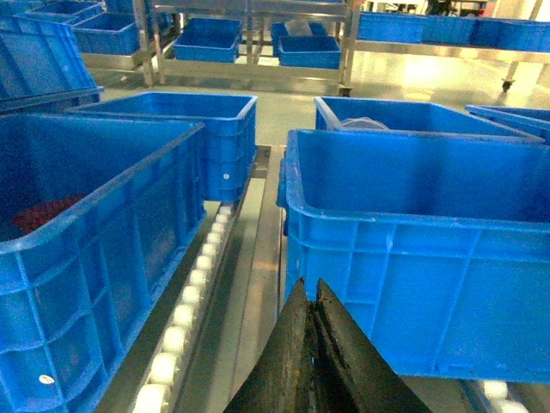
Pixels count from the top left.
Give me the direct distance from the surface at (150,292) to the surface at (479,392). No need to be exact. Answer: 14 inches
What's the range from the camera to the surface at (35,247)? No need to be exact. Answer: 8 inches
which is deeper the surface at (189,306) or the surface at (201,254) Answer: the surface at (201,254)
Distance between the surface at (150,238) and the surface at (407,336) please
No need to be exact. Answer: 11 inches
Can you tell me whether the surface at (150,238) or the surface at (407,336) is closer to the camera? Answer: the surface at (407,336)
Tell me if the surface at (479,392) is nearer to the camera than 24 inches. Answer: yes
What's the camera depth reading for the surface at (150,292)? No need to be exact. Answer: 16 inches
